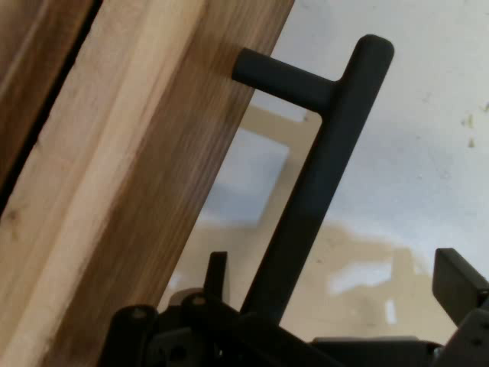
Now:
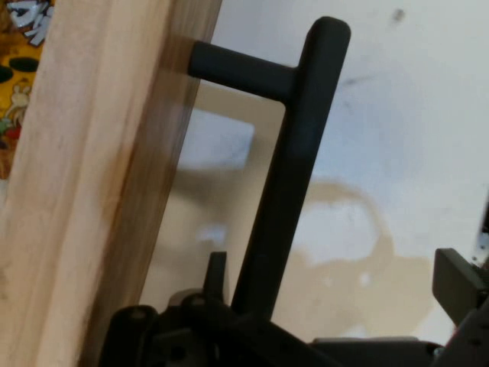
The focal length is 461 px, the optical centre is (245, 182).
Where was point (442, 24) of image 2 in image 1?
out of view
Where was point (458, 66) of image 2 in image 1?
out of view
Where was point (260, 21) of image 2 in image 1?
out of view
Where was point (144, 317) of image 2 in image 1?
on the gripper
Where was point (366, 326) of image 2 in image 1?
out of view
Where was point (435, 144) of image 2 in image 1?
out of view
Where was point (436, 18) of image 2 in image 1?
out of view
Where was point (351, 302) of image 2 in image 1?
out of view
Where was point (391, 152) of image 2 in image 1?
out of view
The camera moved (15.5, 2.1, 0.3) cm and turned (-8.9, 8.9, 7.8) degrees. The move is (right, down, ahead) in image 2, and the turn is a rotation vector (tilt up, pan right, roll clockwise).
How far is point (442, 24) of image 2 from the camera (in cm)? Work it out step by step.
Same point in image 1: out of view, so can't triangulate
Estimated depth ≈ 24.5 cm
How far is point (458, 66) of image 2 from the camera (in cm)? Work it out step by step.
Same point in image 1: out of view, so can't triangulate
Estimated depth ≈ 24.5 cm
